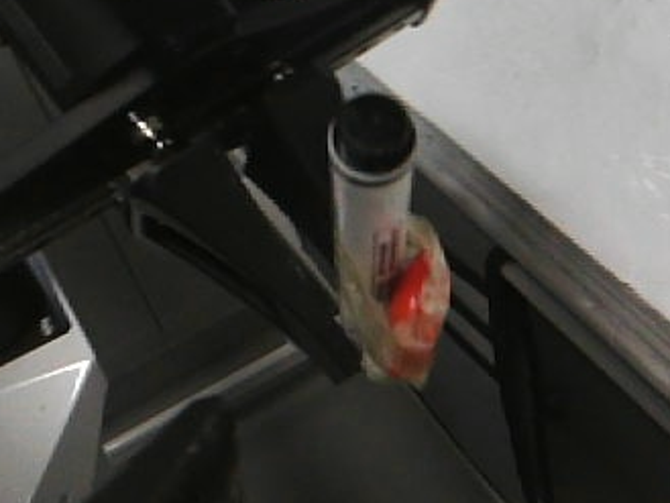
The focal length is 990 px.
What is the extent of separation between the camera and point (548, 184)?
38.3 cm

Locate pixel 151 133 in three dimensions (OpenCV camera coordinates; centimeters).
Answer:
(-4.3, -2.8, 24.2)

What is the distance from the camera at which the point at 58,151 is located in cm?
23.8

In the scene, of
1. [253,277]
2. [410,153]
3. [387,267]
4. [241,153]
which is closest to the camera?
[410,153]

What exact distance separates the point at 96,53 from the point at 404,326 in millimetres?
98

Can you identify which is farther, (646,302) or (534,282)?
(534,282)

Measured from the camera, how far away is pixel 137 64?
0.238m

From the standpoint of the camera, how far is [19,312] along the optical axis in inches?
21.38

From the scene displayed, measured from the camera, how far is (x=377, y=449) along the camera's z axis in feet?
4.380

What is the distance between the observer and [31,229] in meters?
0.248

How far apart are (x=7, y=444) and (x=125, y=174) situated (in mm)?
312

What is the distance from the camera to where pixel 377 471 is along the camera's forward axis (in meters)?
1.317

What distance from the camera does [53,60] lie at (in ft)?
0.794

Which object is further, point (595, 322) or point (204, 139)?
point (595, 322)

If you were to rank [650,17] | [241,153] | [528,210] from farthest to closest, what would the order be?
[528,210] → [650,17] → [241,153]

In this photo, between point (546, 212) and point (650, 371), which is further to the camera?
point (546, 212)

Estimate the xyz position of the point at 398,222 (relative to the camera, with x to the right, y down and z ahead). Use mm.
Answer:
(12, -5, 185)

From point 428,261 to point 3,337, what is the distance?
39.1 cm

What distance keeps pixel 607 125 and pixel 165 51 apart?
0.190m

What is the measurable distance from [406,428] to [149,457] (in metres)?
1.249

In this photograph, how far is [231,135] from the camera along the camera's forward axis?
0.253m

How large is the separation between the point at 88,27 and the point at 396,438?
3.737 ft

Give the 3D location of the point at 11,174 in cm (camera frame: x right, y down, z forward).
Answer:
(-7.3, -1.8, 24.0)
